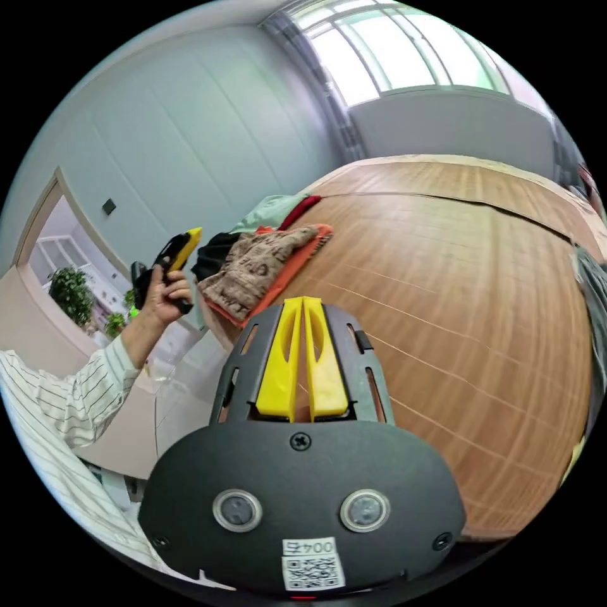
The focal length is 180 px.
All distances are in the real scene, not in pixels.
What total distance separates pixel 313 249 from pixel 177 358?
1849mm

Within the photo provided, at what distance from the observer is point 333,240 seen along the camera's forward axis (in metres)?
0.50

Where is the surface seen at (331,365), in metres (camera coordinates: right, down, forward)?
(0.011, 0.025, 0.076)

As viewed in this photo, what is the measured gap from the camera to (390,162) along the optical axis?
2.768ft

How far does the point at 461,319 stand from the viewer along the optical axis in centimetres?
20.1

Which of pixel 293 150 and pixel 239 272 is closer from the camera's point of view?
pixel 239 272

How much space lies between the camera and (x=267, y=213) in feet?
2.43

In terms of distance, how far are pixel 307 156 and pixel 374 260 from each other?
1.91 metres

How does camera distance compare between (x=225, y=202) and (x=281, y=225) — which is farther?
(x=225, y=202)

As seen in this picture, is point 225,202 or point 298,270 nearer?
point 298,270

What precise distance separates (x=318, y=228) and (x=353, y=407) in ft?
1.79

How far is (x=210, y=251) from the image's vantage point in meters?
0.67

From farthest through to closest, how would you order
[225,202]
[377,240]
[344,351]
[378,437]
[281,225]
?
[225,202]
[281,225]
[377,240]
[344,351]
[378,437]

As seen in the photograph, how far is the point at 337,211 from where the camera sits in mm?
621

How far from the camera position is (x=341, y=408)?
0.198 ft

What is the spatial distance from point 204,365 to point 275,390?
160.9 centimetres

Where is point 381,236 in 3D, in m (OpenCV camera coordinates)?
(0.200, -0.195, 0.422)

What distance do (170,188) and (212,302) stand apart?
1.25 metres

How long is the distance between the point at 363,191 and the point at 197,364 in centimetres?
175.5

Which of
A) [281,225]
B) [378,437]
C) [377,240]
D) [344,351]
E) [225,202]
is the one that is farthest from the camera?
[225,202]

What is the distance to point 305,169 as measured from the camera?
5.085 feet

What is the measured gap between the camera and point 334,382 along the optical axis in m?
0.07

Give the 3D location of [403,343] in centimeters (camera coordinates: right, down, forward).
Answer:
(14.2, 4.9, 23.4)
